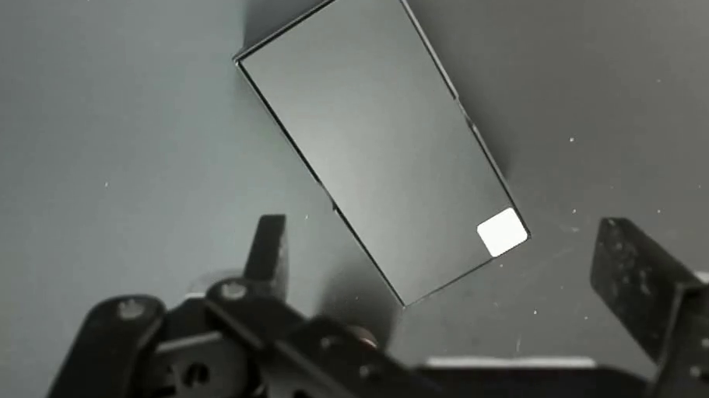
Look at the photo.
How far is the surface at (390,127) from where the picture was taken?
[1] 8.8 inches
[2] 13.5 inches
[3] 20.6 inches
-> 2
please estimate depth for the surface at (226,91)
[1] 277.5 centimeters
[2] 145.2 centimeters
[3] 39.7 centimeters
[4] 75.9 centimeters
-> 3
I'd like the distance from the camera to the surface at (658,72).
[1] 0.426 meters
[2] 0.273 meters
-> 1
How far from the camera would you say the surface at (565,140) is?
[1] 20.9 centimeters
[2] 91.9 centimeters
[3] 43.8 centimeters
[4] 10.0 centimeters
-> 3
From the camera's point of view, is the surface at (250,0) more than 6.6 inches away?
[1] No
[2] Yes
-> 2
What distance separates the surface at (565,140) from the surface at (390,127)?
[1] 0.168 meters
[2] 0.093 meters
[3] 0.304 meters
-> 1
